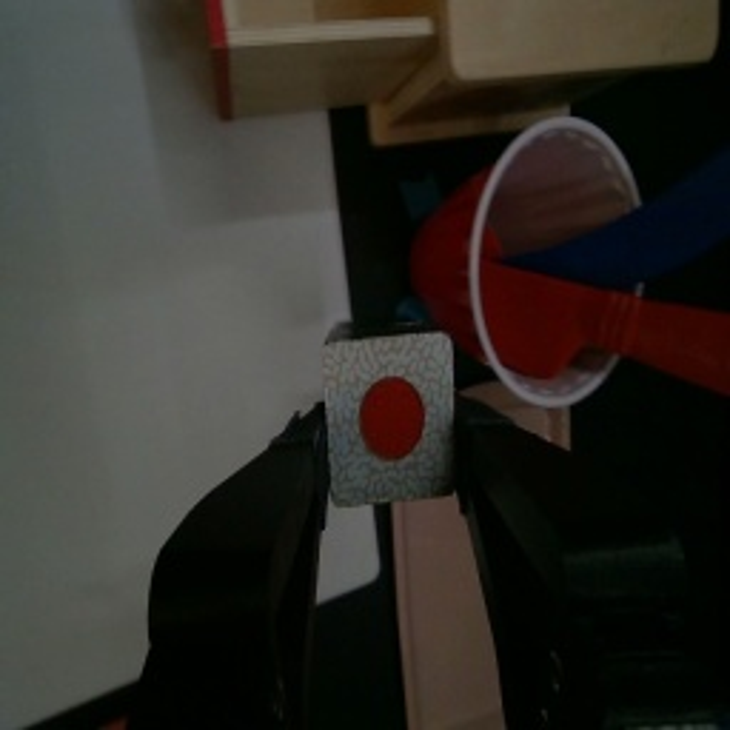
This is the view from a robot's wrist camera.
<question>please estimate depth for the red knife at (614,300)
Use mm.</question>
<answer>240 mm</answer>
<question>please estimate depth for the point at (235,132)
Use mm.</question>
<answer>258 mm</answer>
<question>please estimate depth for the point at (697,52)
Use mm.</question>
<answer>245 mm</answer>
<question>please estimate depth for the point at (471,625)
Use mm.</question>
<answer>327 mm</answer>
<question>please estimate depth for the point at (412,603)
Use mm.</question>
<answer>309 mm</answer>
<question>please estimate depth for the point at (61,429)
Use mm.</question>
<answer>237 mm</answer>
